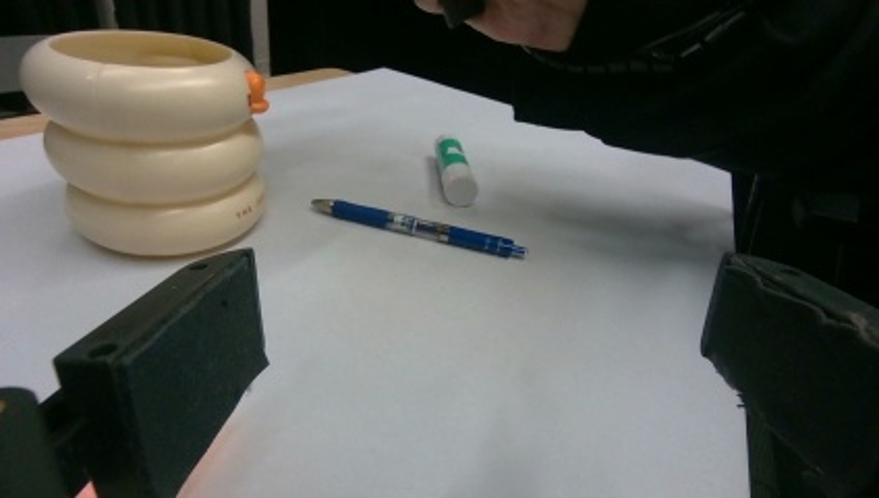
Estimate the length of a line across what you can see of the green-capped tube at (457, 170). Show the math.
True size ≈ 2.6 cm
Endpoints: (438, 175), (470, 167)
Size in pixels = sqrt((470 - 438)^2 + (175 - 167)^2) = 33 px
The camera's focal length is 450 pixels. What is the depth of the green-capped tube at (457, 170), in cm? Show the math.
Depth = focal length * true size / size in pixels = 450 * 2.6 / 33 = 35.5 cm
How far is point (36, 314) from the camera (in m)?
0.200
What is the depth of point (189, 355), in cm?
7.2
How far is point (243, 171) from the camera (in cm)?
24.7
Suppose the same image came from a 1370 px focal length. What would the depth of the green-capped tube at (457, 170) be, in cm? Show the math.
Depth = focal length * true size / size in pixels = 1370 * 2.6 / 33 = 107.9 cm
